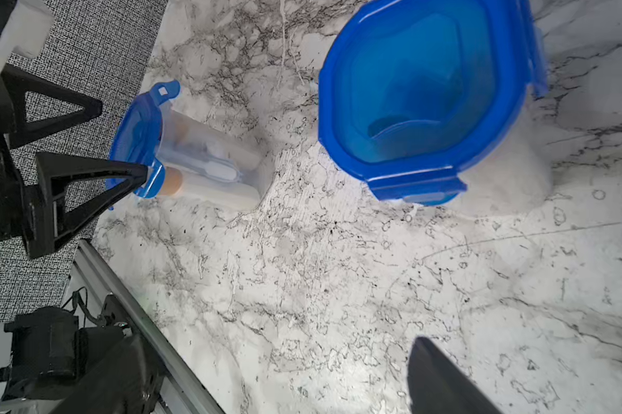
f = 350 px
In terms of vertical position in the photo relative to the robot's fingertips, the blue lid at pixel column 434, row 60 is further up.
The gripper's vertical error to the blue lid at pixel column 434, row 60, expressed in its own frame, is 2.3 in up.
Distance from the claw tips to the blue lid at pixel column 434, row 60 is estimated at 4.6 in.
